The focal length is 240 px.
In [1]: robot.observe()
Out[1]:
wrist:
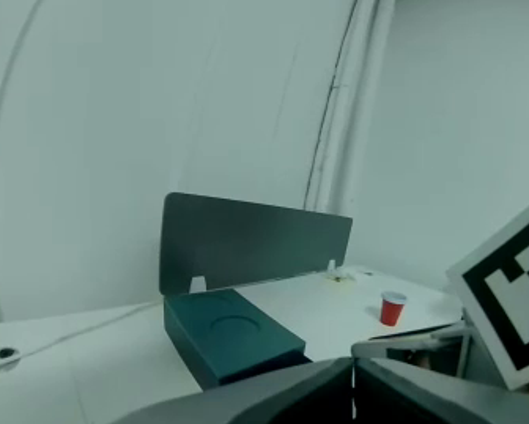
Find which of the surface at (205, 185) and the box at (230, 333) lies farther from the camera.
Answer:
The surface at (205, 185)
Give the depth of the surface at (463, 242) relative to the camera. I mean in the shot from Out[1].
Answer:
801 mm
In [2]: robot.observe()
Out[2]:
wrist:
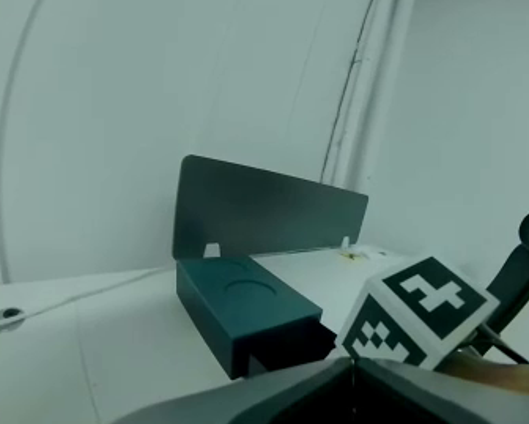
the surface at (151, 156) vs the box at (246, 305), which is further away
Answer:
The surface at (151, 156)
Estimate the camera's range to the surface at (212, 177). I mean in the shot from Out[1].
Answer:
736 mm
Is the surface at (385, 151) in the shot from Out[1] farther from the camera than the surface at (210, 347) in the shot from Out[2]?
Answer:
Yes
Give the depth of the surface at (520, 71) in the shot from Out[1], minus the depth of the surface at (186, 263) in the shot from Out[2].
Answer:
184 mm
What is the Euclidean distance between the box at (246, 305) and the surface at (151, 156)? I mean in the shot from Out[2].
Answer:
444 mm
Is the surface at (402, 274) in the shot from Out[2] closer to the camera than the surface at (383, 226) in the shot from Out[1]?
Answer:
Yes
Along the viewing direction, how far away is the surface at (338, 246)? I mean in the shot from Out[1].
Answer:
1027 mm
